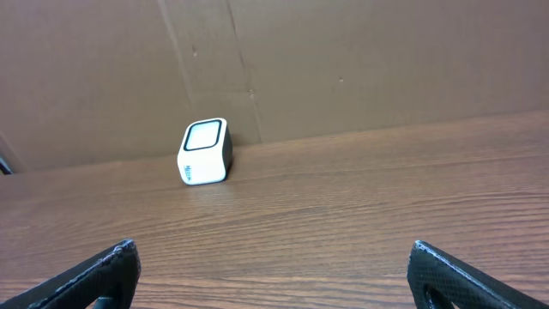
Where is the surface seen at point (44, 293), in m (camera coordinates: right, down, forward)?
(-0.050, 0.031, 0.060)

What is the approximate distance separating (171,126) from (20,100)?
0.431 m

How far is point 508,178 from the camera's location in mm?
378

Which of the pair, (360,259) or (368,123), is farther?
(368,123)

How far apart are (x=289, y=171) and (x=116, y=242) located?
306 millimetres

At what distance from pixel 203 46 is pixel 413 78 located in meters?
0.433

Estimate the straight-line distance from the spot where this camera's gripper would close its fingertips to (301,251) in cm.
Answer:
25.9

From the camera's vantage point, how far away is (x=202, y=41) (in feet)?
1.909

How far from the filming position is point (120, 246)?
0.086m

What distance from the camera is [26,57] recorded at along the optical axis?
671 millimetres

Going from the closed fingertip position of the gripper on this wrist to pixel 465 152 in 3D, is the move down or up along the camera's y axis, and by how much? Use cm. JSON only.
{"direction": "up", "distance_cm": 3.7}

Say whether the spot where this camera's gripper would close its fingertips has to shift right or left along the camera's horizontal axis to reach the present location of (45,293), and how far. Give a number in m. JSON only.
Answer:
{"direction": "left", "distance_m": 0.049}

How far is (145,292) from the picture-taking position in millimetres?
327

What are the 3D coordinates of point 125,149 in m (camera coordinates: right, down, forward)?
(-0.395, -0.010, 0.747)

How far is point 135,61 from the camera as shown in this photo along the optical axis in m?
0.627

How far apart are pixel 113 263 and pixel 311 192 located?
0.378 metres

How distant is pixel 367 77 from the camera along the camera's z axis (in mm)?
560

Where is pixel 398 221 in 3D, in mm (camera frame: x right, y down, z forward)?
(159, 85, 349)

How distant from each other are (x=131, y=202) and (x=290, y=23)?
45.9 centimetres

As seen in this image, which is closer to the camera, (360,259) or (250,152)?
(360,259)

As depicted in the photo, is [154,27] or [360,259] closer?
[360,259]

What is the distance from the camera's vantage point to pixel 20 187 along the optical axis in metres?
0.716

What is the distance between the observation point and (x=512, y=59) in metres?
0.502

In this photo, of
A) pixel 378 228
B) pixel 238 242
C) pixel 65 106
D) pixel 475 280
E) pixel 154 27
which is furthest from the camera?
pixel 65 106

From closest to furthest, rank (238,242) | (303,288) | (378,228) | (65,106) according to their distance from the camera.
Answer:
1. (303,288)
2. (378,228)
3. (238,242)
4. (65,106)

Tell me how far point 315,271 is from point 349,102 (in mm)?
387

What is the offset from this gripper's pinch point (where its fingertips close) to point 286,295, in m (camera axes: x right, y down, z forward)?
(0.016, 0.113, 0.192)
